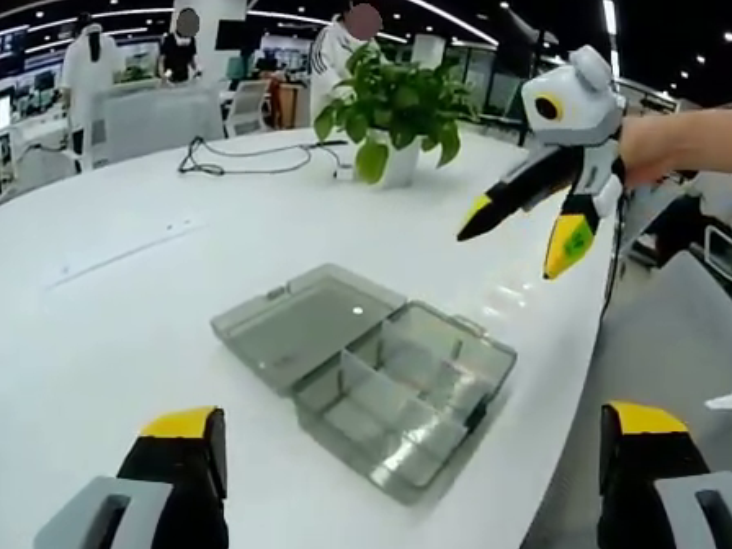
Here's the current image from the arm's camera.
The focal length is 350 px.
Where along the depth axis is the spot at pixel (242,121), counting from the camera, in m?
The camera is 2.651 metres from the spot at pixel (242,121).
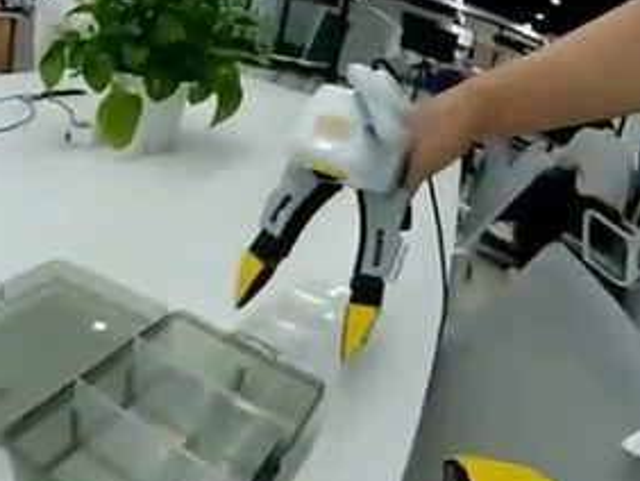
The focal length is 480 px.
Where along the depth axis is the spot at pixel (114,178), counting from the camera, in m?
The camera is 0.601 metres from the spot at pixel (114,178).
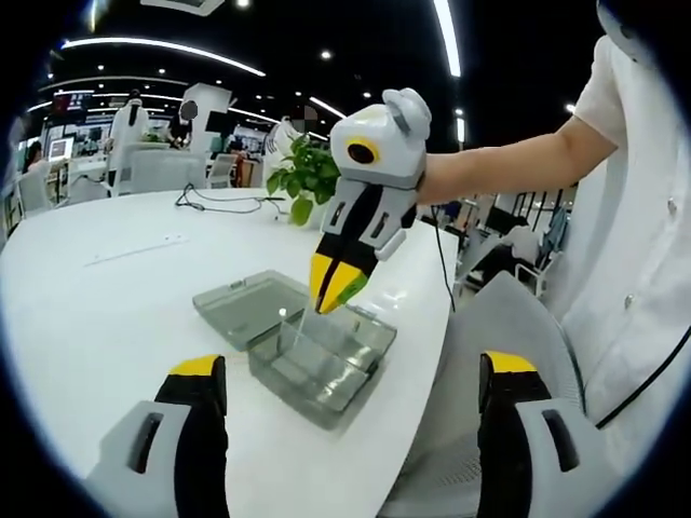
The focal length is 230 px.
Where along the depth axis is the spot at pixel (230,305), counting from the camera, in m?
The camera is 0.268 metres from the spot at pixel (230,305).
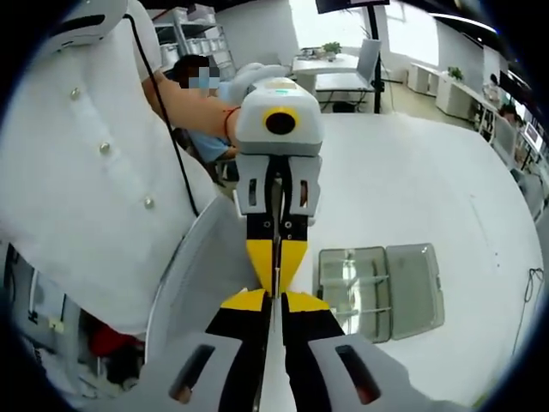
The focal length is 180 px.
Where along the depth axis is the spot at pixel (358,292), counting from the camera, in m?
The camera is 0.270 metres from the spot at pixel (358,292).
